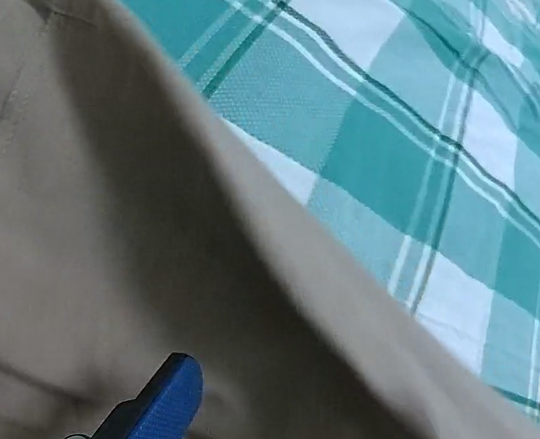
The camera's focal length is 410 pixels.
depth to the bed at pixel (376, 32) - 0.288m.
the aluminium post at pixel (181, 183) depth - Not in view.
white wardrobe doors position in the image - White wardrobe doors not visible.
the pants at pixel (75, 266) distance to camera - 0.153m.
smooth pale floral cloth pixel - Smooth pale floral cloth not visible.
